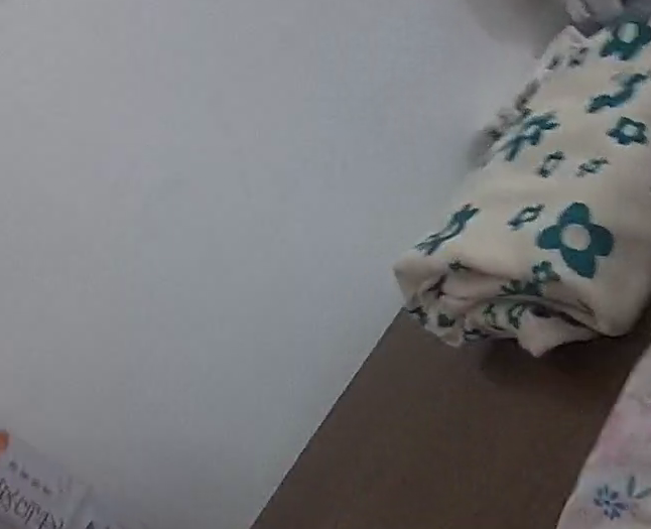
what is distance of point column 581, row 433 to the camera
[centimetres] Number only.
21.4
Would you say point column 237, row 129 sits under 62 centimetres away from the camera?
yes
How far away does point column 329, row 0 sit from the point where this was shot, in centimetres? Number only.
46.2
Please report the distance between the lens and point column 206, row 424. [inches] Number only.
16.5
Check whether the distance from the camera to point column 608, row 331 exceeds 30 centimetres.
no
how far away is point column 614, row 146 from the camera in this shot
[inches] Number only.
8.7
